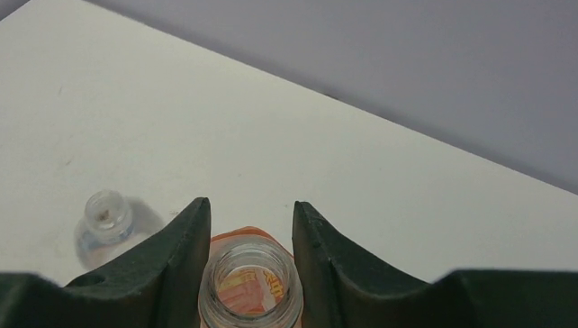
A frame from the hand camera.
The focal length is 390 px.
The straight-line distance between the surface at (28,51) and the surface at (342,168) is 0.519 m.
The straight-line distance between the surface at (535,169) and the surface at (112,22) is 0.703 m.
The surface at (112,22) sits 0.644 m from the camera.
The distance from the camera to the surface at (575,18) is 0.415 m.
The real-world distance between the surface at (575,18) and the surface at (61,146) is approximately 0.613 m.
